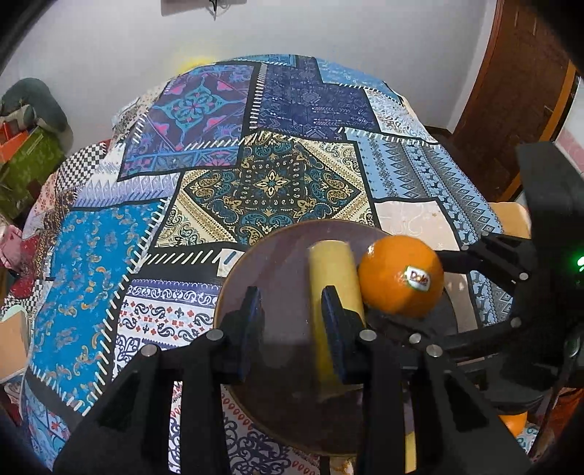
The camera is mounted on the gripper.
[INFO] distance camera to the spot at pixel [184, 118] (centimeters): 29.3
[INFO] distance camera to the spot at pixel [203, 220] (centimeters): 20.8
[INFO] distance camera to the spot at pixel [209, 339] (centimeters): 7.3
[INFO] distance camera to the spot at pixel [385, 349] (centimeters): 6.8
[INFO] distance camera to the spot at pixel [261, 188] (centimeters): 24.1
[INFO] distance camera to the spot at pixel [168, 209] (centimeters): 22.6
